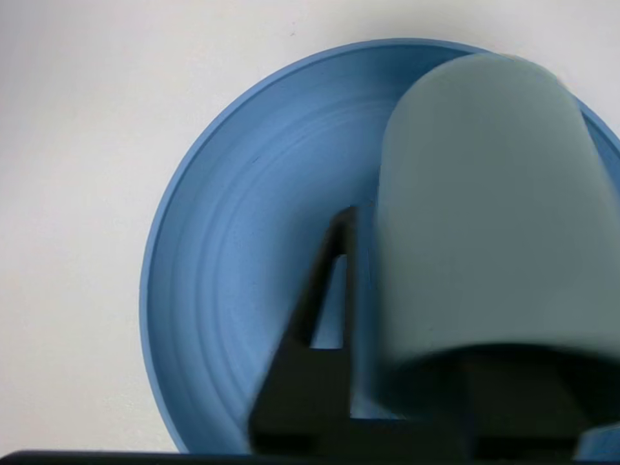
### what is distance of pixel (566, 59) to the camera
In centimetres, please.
19 cm

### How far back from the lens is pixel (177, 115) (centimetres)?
21 cm

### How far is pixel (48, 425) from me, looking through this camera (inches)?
7 in

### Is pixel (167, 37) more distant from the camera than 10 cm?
yes

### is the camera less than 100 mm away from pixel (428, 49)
no

